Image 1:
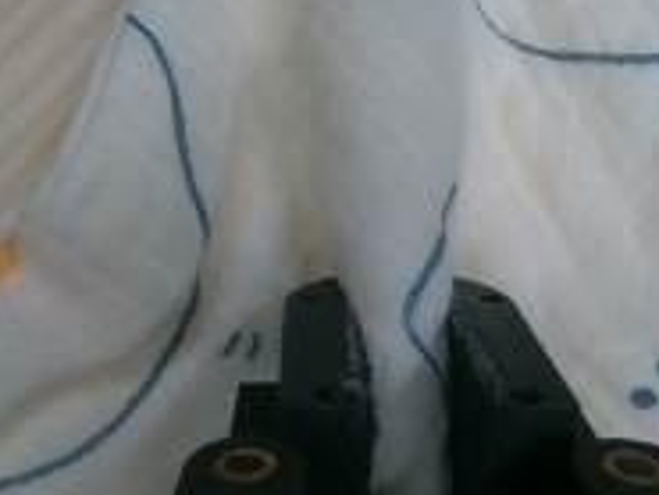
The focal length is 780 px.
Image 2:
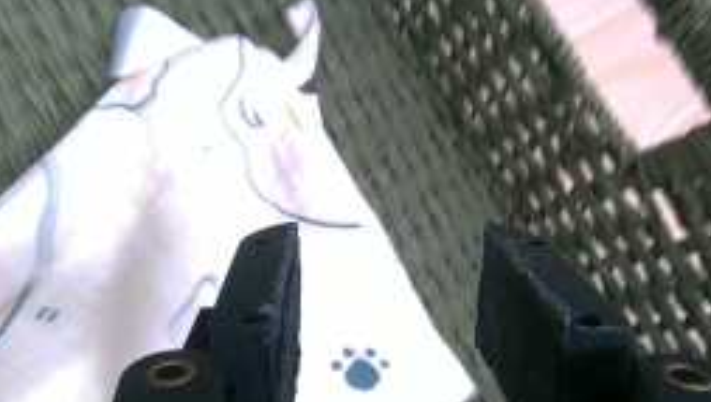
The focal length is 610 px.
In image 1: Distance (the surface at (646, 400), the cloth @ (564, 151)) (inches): 1.2
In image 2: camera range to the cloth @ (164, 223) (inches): 7.6
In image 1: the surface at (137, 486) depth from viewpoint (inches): 3.3
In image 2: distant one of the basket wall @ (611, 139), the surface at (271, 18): surface at (271, 18)
